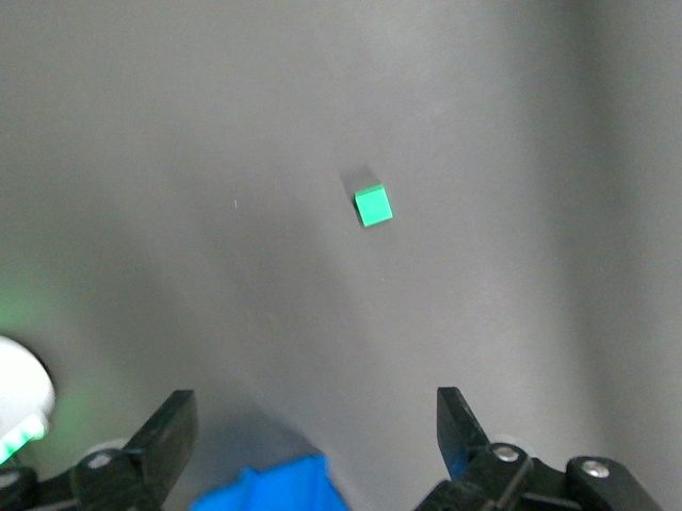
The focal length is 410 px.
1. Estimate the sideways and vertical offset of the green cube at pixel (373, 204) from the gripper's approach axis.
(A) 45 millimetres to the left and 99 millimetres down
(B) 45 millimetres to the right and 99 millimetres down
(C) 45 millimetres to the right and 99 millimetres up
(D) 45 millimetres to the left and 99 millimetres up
(C)
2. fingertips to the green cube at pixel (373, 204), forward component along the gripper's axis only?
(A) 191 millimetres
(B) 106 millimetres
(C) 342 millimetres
(C)
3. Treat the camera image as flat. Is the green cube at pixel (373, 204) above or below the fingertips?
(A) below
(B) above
(B)
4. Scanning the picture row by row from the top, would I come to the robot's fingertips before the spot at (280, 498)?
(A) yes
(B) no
(A)
